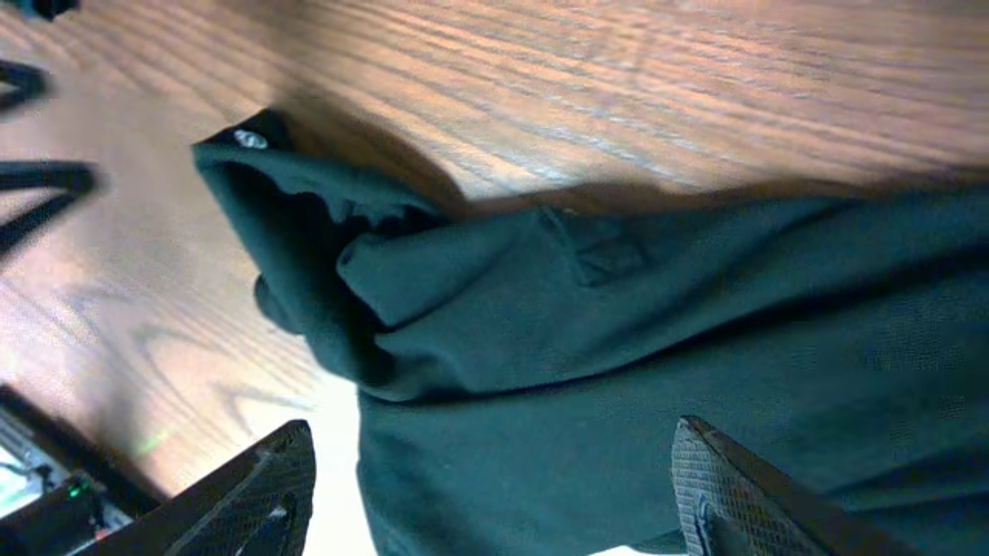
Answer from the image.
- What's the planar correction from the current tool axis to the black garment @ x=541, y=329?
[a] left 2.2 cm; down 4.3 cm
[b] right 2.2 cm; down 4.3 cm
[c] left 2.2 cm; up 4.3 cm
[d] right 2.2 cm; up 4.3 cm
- [b] right 2.2 cm; down 4.3 cm
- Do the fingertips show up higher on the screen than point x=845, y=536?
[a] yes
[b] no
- [a] yes
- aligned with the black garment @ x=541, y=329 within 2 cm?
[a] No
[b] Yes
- [a] No
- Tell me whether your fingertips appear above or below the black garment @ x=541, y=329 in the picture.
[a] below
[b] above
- [a] below
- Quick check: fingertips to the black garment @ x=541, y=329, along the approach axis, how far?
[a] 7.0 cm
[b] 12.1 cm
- [b] 12.1 cm
